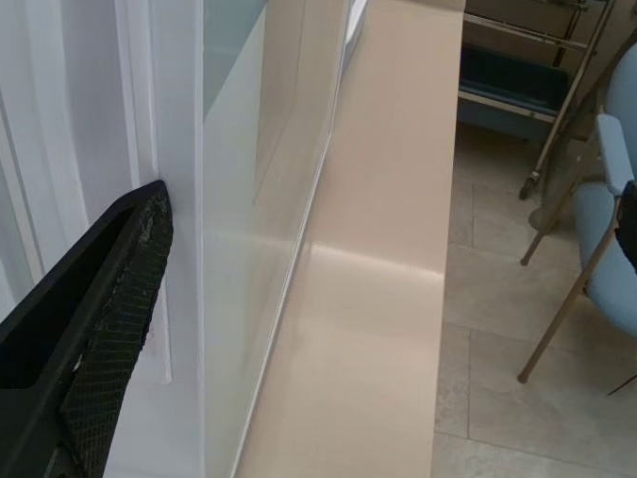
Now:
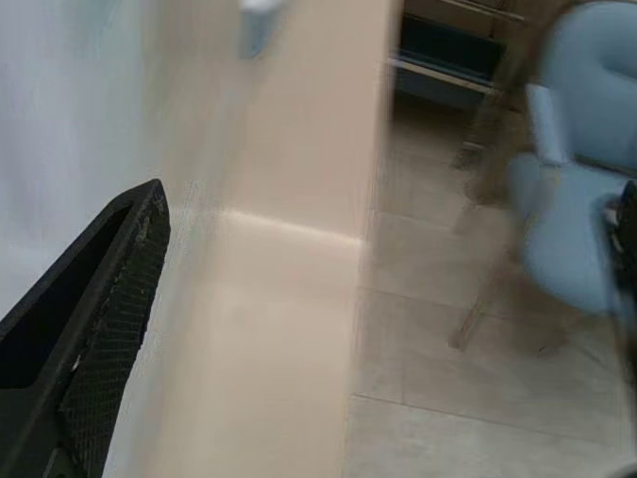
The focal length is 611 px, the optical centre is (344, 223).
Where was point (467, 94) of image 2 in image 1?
[530, 124]
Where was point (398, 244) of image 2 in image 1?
[461, 275]
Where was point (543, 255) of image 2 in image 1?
[611, 287]
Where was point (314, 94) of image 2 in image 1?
[387, 131]
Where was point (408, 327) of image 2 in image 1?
[472, 359]
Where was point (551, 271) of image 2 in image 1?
[623, 305]
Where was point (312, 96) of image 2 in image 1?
[385, 132]
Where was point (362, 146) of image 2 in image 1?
[436, 182]
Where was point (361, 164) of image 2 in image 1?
[436, 200]
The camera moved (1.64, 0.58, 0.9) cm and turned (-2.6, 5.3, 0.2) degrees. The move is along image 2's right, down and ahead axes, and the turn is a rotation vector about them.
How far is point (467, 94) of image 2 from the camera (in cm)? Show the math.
In image 1: (530, 124)
Lens distortion: small
Without the rotation = (530, 124) rotated by (2.6, -5.3, -0.2) degrees = (471, 97)
Shift in x = 471 - 467 = 4 px, too small to triangulate
Estimated depth ≈ 201.1 cm
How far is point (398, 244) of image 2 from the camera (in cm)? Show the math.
In image 1: (461, 275)
Lens distortion: small
Without the rotation = (461, 275) rotated by (2.6, -5.3, -0.2) degrees = (403, 246)
Shift in x = 403 - 398 = 5 px, too small to triangulate
Estimated depth ≈ 175.8 cm
